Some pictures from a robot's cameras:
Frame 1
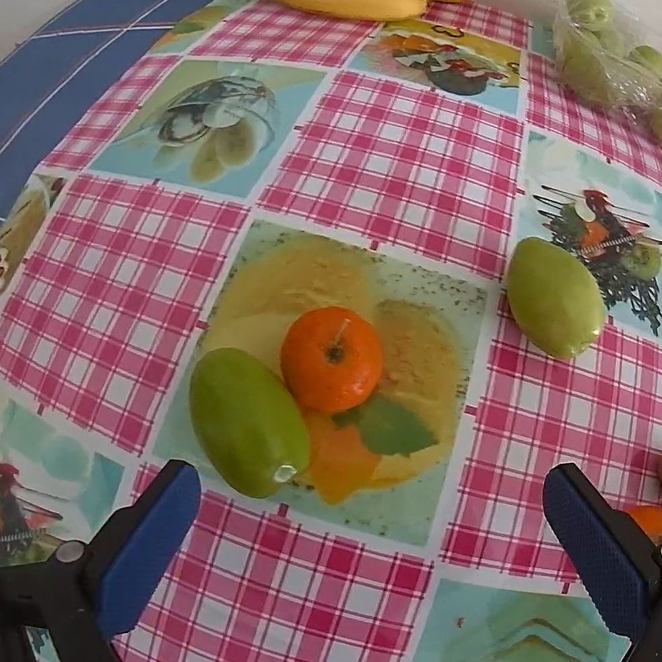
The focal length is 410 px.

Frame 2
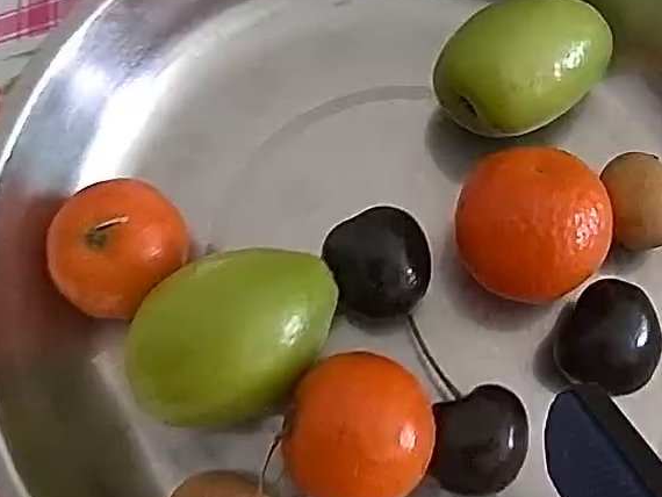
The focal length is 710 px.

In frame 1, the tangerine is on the right.
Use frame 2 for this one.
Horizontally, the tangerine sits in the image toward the left.
